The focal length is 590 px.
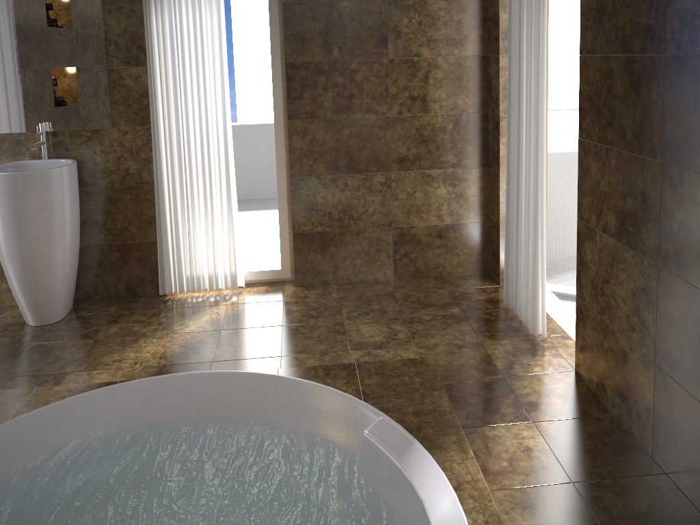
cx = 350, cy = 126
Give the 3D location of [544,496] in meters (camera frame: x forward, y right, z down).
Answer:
(1.94, 0.64, 1.22)

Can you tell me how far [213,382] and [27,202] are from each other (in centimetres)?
152

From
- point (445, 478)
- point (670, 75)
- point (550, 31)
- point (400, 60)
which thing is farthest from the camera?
point (400, 60)

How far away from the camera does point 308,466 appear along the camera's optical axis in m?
2.01

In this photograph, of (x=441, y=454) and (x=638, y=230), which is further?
(x=638, y=230)

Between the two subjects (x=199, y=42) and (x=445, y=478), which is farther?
(x=199, y=42)

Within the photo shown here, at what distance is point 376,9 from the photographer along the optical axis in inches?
142

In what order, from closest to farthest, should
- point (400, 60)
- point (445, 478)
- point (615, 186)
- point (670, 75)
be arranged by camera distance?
point (445, 478) → point (670, 75) → point (615, 186) → point (400, 60)

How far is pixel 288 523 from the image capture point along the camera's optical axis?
1763mm

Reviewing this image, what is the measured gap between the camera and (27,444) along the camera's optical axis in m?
2.09

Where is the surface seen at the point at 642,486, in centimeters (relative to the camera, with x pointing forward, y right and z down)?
(197, 98, 120)

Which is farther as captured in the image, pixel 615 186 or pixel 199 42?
pixel 199 42

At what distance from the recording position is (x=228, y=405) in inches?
91.4

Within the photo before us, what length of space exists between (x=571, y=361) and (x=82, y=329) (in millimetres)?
2569

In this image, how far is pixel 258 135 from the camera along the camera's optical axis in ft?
20.4

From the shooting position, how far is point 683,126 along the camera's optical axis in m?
1.85

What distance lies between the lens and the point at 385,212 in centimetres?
376

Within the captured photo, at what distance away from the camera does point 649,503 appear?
1896mm

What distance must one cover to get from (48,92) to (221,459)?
237 cm

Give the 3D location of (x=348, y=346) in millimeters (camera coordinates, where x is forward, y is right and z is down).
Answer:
(2978, -9, 1110)

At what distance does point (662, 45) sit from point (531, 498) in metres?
1.55

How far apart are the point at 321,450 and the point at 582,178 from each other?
1.50 meters

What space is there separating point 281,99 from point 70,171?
1.28 metres
